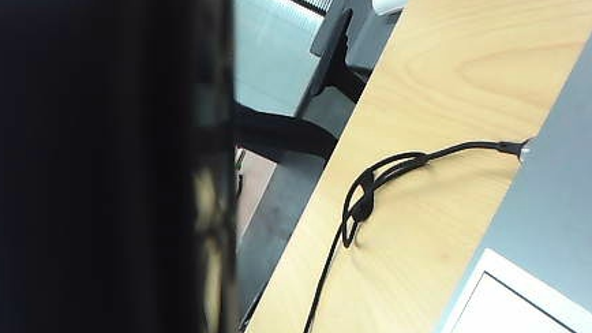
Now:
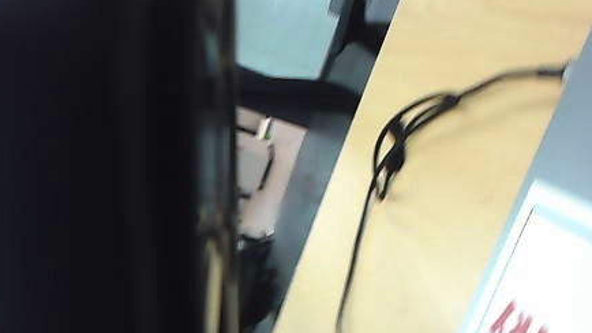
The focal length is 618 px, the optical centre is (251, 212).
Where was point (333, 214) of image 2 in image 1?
[299, 253]
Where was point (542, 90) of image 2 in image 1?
[502, 161]
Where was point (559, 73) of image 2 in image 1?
[518, 149]
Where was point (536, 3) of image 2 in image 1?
[503, 81]
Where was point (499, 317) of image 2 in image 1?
out of view
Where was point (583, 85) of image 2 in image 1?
[535, 166]
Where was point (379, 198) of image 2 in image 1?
[346, 244]
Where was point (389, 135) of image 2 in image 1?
[360, 186]
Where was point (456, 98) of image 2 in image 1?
[424, 159]
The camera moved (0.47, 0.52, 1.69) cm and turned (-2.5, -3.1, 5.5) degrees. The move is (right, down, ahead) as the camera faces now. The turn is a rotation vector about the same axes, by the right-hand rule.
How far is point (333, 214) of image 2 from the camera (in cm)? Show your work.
Match in image 1: (299, 253)
Lens distortion: small
Corrected for the turn = (299, 253) rotated by (2.5, 3.1, -5.5) degrees = (335, 220)
Shift in y = 220 - 214 = 6 px, too small to triangulate
Estimated depth ≈ 58.1 cm
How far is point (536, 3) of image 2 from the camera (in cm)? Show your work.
Match in image 1: (503, 81)
Lens distortion: small
Corrected for the turn = (503, 81) rotated by (2.5, 3.1, -5.5) degrees = (530, 23)
Shift in y = 23 - 3 = 20 px
Pixels from centre = 23 - 212 = -189 px
Depth = (focal length * move down - pixels from centre * move ahead) / shift = (618 * 0.52 - (-189) * 1.69) / 20 = (321.36 - (-319.41)) / 20 = 640.77 / 20 = 32.0 cm
